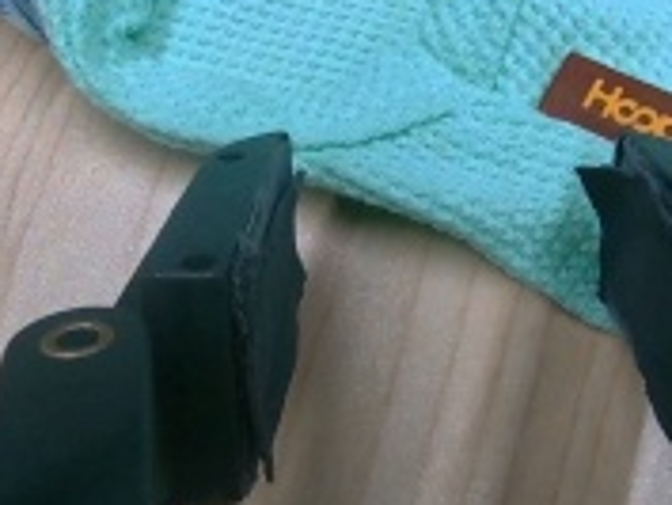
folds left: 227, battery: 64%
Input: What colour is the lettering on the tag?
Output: Yellow-orange
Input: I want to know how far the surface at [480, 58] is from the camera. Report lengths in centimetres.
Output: About 11.3cm.
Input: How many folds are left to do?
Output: 227 folds
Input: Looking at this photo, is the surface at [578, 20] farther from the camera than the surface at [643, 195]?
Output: Yes.
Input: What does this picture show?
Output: Two dark gripper fingers are reaching towards a piece of textured fabric with a small tag on it.
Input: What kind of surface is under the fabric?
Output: It is a light surface with a wood grain.
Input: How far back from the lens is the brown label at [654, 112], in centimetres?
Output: About 10.2cm.
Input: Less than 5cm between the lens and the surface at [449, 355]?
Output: No.
